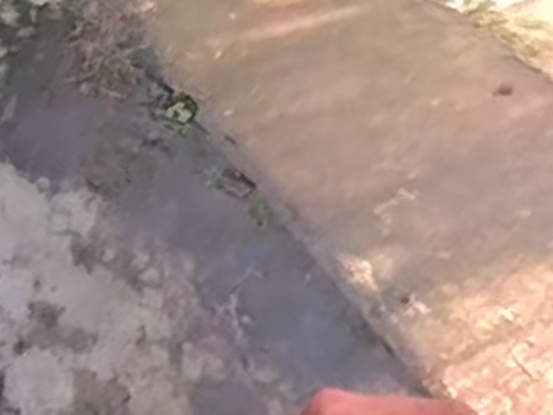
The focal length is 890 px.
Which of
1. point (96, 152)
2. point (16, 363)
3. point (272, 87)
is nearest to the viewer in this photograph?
point (16, 363)

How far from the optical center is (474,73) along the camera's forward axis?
1438mm

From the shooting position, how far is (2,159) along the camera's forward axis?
1.165 m

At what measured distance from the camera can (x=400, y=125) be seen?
1.318 meters

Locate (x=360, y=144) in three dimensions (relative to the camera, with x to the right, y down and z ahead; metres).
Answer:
(0.112, -0.089, 1.279)

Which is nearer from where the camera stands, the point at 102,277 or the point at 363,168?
the point at 102,277

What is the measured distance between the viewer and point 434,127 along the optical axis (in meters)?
1.333

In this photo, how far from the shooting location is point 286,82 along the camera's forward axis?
1341mm

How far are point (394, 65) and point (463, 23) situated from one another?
0.184 m

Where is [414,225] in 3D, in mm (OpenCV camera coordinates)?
(171, 22, 1205)

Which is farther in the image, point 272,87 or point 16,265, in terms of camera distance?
point 272,87

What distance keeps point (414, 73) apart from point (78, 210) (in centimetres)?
57.4

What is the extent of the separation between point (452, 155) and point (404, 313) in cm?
29.1

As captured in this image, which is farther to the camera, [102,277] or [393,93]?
[393,93]

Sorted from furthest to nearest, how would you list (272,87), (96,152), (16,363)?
(272,87) → (96,152) → (16,363)

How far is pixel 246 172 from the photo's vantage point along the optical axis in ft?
3.995

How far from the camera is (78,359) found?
0.999 m

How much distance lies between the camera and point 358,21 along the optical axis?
1493 millimetres

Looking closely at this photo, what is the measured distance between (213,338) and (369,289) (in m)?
0.205

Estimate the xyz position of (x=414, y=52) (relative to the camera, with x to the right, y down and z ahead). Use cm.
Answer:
(21.0, -24.3, 145.3)

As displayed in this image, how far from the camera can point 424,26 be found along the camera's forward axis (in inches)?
59.44

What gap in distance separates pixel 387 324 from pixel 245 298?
6.52 inches

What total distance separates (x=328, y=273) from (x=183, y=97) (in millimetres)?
353
